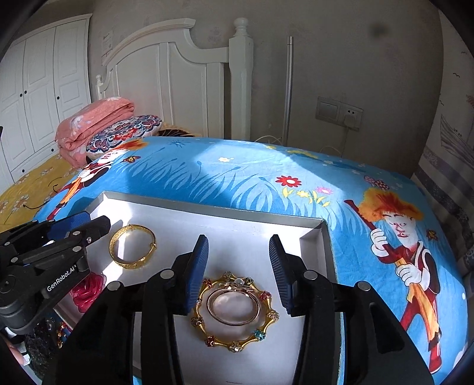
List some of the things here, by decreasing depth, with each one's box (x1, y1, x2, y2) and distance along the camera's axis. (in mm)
white wooden headboard: [96, 18, 253, 140]; 729 mm
colorful patterned pillow: [86, 115, 162, 160]; 582 mm
white wall socket: [316, 97, 363, 131]; 542 mm
grey metal pole: [282, 36, 294, 146]; 496 mm
white open box: [87, 192, 335, 385]; 187 mm
gold bangle: [109, 224, 156, 269]; 157 mm
gold bangle: [191, 272, 279, 353]; 143 mm

